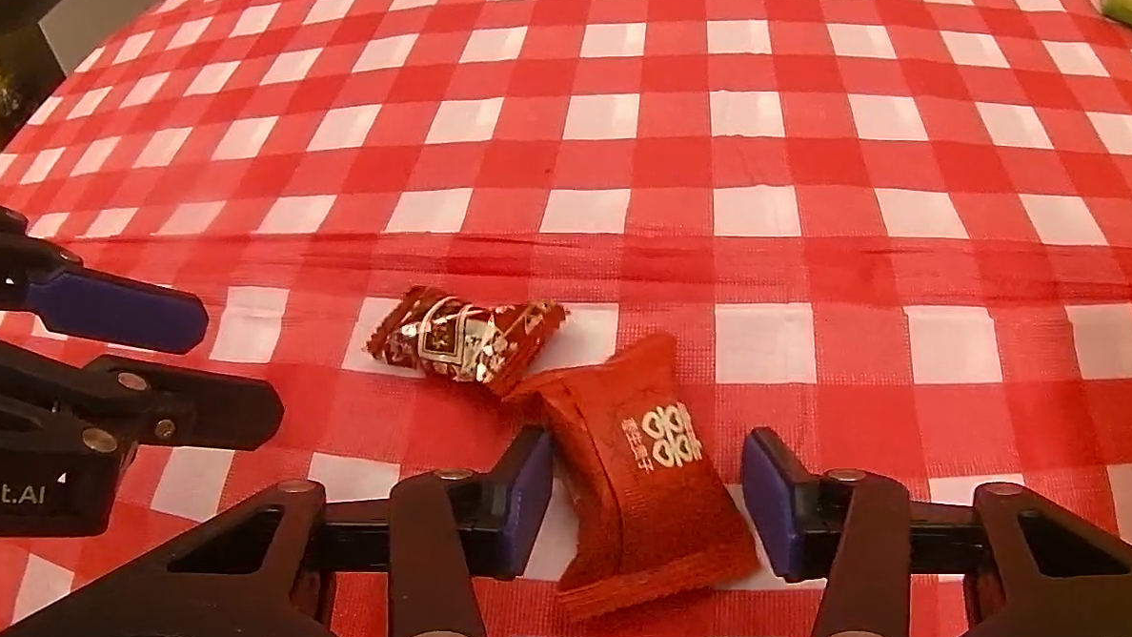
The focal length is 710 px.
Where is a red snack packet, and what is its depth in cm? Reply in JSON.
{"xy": [661, 527], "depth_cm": 15.0}
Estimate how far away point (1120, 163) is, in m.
0.240
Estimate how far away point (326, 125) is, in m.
0.280
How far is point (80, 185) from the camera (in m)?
0.277
